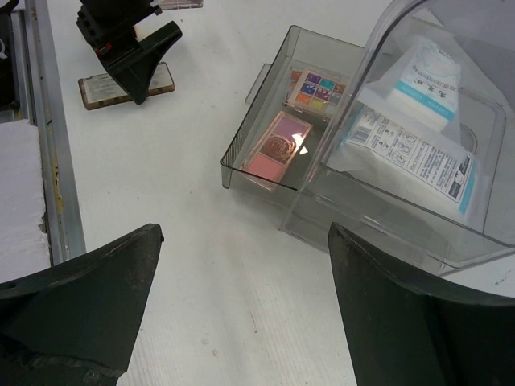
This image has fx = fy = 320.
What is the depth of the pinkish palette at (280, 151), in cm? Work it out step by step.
Physical size: about 4.4 cm
Edge pixels: (259, 139), (292, 159)
Size in the image = sqrt((292 - 259)^2 + (159 - 139)^2) = 39 px
Depth = focal length * physical size / size in the image = 320 * 4.4 / 39 = 36.1 cm
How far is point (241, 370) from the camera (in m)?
0.325
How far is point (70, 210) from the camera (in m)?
0.386
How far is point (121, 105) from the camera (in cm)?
45.4
